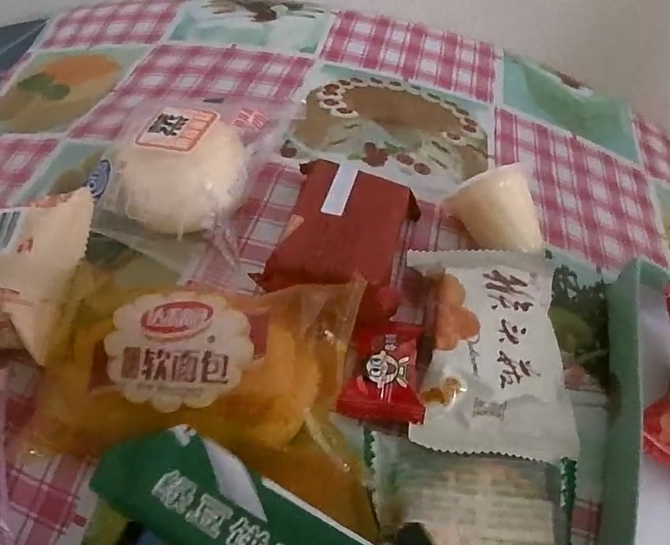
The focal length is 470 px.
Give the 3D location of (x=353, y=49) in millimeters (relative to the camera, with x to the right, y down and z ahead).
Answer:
(18, -166, 322)

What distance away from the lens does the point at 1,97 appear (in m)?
0.295

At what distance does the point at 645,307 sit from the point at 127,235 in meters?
0.248

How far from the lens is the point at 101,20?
1.113 feet

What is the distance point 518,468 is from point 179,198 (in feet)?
0.505

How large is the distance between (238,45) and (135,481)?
31.6cm

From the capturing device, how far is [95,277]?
14.7 centimetres

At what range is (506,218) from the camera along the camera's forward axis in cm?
19.4

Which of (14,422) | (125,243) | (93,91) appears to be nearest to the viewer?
(14,422)

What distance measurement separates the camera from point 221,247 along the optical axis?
200mm

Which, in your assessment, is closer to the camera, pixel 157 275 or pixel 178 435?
pixel 178 435

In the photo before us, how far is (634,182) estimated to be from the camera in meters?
0.285

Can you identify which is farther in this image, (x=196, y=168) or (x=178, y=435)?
(x=196, y=168)

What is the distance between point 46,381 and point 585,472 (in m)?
0.193

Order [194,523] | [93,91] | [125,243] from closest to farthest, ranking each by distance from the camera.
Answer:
[194,523]
[125,243]
[93,91]

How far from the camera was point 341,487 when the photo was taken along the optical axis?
0.122 meters

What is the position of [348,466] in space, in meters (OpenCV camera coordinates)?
(0.005, 0.055, 0.129)

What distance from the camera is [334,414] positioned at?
0.488 feet

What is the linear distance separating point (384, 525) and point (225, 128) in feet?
0.517

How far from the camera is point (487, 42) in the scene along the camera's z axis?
34.8cm

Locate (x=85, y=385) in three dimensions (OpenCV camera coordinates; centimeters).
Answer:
(-6.9, 2.9, 11.6)

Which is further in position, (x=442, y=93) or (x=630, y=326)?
(x=442, y=93)

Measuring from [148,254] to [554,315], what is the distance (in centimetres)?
18.0
